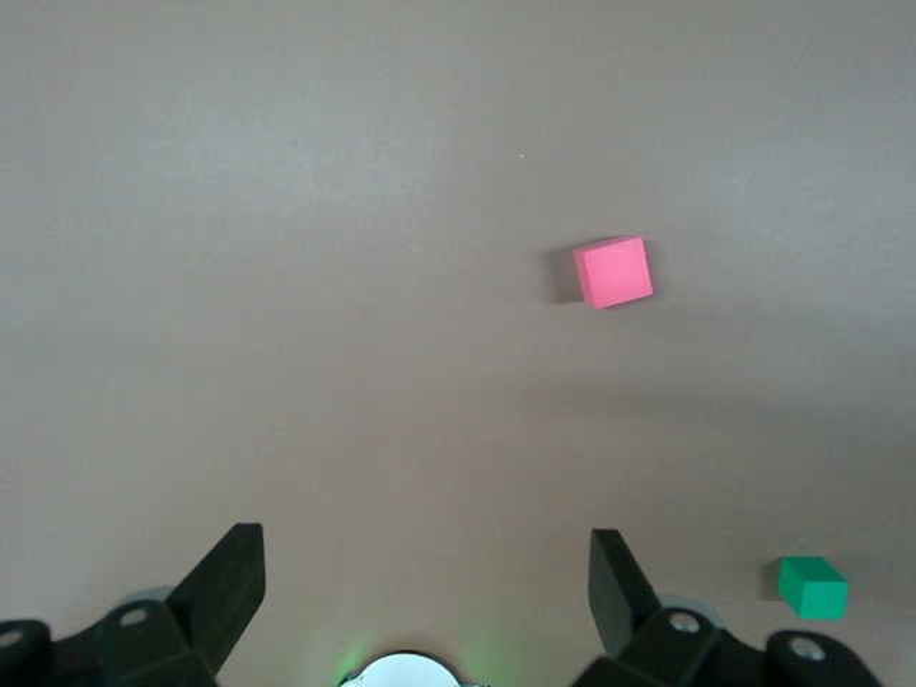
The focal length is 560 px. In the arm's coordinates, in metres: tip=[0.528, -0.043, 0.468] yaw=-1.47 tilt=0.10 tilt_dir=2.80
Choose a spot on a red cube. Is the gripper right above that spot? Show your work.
Red cube: pixel (614, 272)
Going straight down, the gripper lands at: (471, 328)
Gap right in the picture ≈ 0.145 m
Gap up in the picture ≈ 0.063 m
Picture right, in the arm's axes = (cos(yaw), sin(yaw)) = (cos(-1.47), sin(-1.47)) = (0.101, -0.995)
Picture up, in the arm's axes = (-sin(yaw), cos(yaw)) = (0.995, 0.101)
Move = gap right * picture right + gap up * picture up = 0.145 * (0.101, -0.995) + 0.063 * (0.995, 0.101) = (0.077, -0.138) m
Target = tip + move = (0.528, -0.043) + (0.077, -0.138) = (0.605, -0.181) m
Distance to move = sqrt(0.077^2 + (-0.138)^2) = 0.158 m
Lined up (within 0.02 m)? 0.158 >= 0.02, so no
